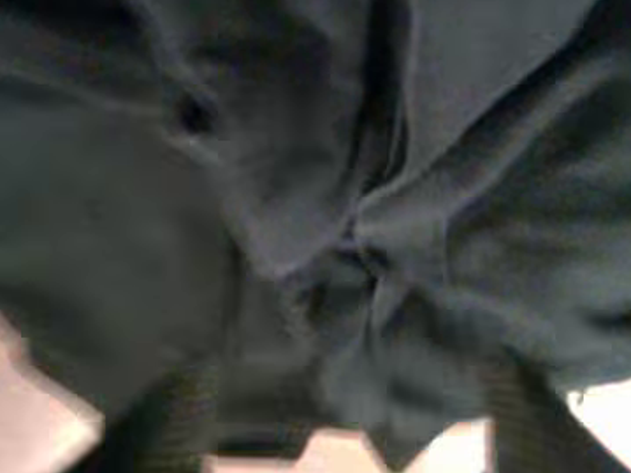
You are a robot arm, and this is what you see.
[request] What's the approach-axis offset to the black garment @ (348, 123) from the fingertips?
[reply] Approx. 6.0 centimetres.
[request] What left-right and up-down translation of the end effector aligns it with the black garment @ (348, 123), leaving depth alone?
[reply] Right 0.5 centimetres, then up 2.4 centimetres.
